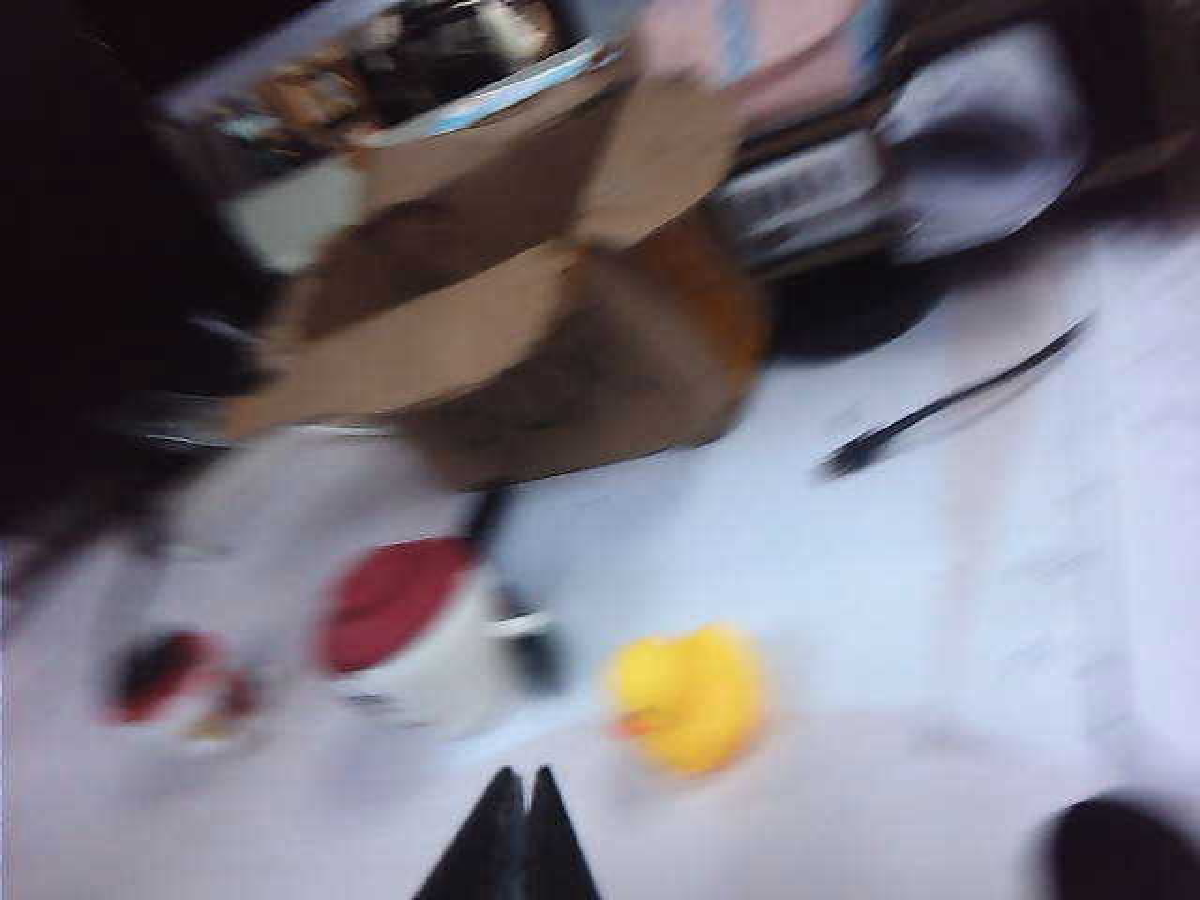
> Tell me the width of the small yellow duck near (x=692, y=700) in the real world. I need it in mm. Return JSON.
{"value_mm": 52}
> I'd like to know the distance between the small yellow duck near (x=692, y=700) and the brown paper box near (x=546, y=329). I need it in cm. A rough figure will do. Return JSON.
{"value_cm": 15}
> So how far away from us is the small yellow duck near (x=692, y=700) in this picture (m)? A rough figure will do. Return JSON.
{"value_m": 0.26}
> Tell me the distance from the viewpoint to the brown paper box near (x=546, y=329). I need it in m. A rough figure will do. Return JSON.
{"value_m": 0.32}
